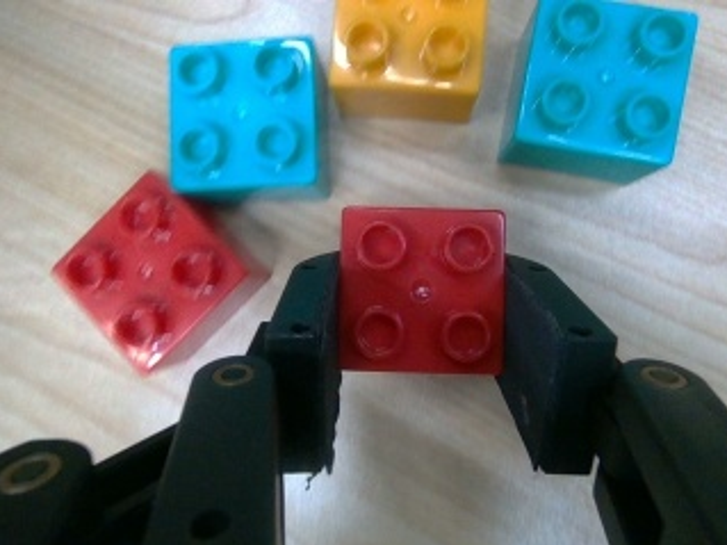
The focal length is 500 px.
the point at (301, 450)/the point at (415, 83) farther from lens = the point at (415, 83)
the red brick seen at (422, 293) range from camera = 8.9 cm
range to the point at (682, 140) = 11.5 cm
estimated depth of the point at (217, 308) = 10.7 cm
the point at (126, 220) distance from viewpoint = 10.4 cm
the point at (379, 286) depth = 8.9 cm
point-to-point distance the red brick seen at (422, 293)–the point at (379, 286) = 0.8 cm
